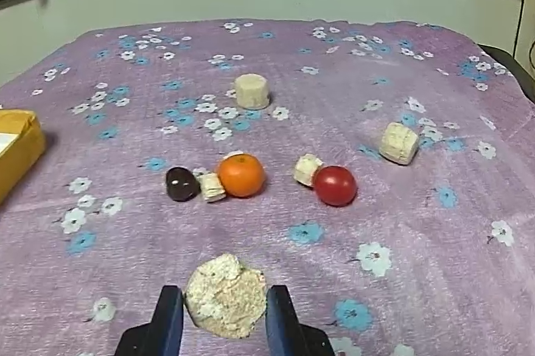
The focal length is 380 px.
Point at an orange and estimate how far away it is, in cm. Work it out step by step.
Location: (241, 174)
Edges: (232, 155), (251, 195)
Span in the image = sqrt((251 - 232)**2 + (195 - 155)**2) = 44 px
Real span ~ 3.3 cm
Depth = focal length * real span / span in the image = 380 * 3.3 / 44 = 28.5 cm
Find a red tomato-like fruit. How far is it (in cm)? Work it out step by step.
Location: (335, 185)
Edges: (335, 165), (335, 206)
Span in the image = 206 - 165 = 41 px
Real span ~ 2.9 cm
Depth = focal length * real span / span in the image = 380 * 2.9 / 41 = 26.9 cm
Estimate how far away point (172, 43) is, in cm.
59.0
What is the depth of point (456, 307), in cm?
18.9
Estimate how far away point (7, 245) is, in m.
0.273
